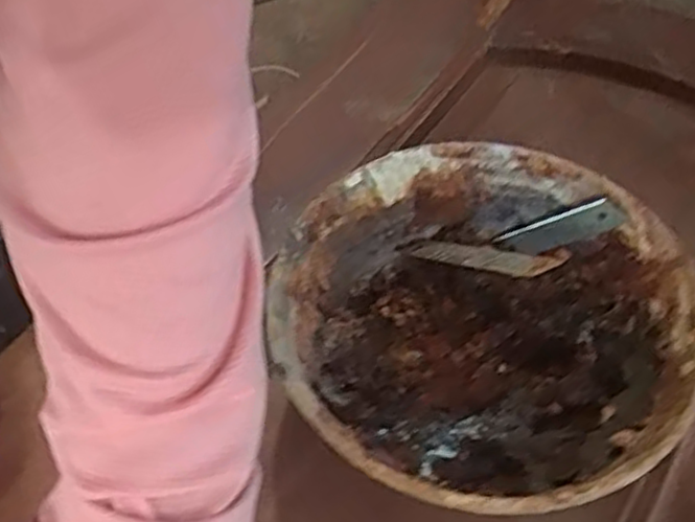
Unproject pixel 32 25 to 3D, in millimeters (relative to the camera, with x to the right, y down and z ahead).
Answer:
(-94, -70, 234)

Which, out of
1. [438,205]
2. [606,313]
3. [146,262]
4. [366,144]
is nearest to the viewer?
[146,262]

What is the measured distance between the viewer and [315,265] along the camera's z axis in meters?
0.426

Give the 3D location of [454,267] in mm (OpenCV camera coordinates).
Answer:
(62, 4, 446)

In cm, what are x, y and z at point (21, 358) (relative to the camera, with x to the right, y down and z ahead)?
(-18.9, 5.6, 44.9)

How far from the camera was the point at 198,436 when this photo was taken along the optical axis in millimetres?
266

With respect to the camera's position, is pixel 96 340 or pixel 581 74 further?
pixel 581 74

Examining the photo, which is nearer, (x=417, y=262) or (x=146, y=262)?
(x=146, y=262)

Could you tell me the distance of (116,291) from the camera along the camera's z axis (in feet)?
0.840

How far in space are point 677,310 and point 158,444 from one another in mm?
263

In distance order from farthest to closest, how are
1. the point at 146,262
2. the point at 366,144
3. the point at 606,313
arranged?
the point at 366,144 → the point at 606,313 → the point at 146,262

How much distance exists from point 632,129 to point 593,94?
0.145 ft

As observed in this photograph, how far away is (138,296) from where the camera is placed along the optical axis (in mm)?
255

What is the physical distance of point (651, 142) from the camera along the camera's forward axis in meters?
0.578

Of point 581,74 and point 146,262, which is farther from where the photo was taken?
point 581,74

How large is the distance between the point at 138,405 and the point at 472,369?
0.218 meters

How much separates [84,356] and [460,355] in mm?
231

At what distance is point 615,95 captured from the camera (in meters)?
0.603

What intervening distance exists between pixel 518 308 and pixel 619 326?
0.054 meters

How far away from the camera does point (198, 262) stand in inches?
10.11

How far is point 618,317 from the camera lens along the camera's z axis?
41.8 cm

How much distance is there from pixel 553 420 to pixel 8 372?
0.303 m

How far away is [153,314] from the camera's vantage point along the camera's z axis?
0.255m
